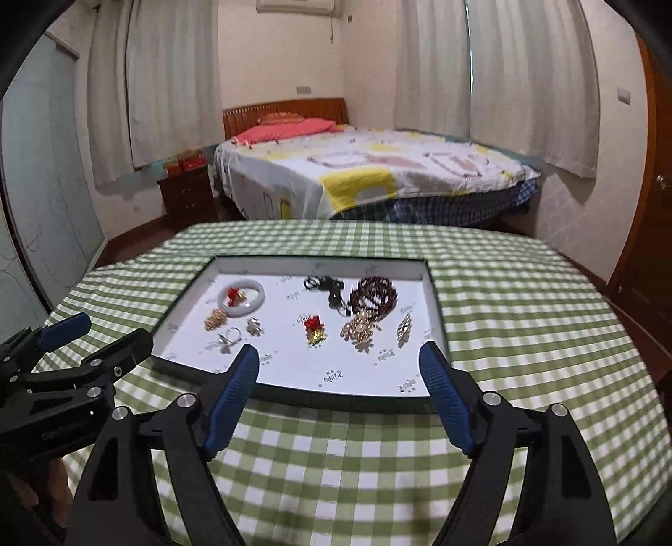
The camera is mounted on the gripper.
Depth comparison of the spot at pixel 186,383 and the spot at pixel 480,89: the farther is the spot at pixel 480,89.
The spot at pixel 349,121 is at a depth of 2.58 m.
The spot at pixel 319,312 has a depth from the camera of 0.32 m.
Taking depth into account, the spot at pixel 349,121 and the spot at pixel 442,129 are 1.40 m apart.
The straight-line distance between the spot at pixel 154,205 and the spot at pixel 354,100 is 2.39 m.
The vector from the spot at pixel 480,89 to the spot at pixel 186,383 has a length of 2.03 m.
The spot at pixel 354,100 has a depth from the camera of 2.35 m.
